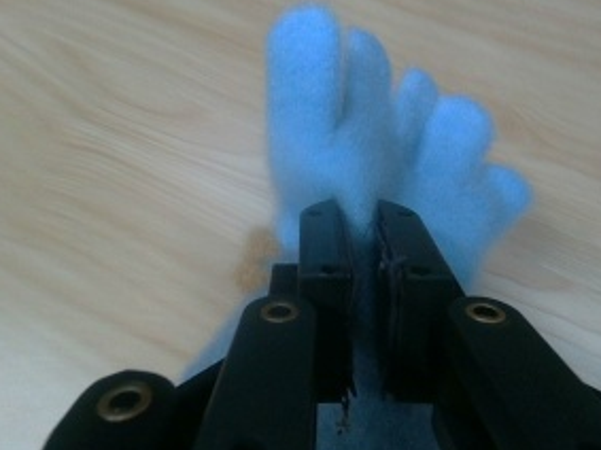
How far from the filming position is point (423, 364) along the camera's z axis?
0.079 m

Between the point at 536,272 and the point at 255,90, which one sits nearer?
the point at 536,272

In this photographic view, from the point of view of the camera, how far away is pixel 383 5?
0.790 feet

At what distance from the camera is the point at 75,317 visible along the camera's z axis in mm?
183

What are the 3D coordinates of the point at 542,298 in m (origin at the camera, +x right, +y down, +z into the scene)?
(0.090, 0.027, 0.169)

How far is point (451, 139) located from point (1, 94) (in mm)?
228

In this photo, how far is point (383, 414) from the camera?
0.304ft

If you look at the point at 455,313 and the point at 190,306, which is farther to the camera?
the point at 190,306

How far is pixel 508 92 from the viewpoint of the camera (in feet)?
0.689

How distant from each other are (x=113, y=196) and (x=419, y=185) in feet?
0.461

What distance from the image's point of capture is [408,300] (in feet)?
0.253

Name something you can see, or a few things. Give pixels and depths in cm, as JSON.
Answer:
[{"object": "wooden table", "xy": [20, 179], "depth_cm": 21.4}, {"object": "fuzzy light-blue glove", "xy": [389, 147], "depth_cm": 12.5}]

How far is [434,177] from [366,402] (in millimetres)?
61

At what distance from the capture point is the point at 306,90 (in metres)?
0.118

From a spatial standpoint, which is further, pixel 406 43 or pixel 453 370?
pixel 406 43

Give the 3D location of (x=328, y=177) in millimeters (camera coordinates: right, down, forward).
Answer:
(7, -12, 120)

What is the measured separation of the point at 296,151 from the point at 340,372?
0.063m

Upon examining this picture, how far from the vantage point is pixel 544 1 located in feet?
0.761
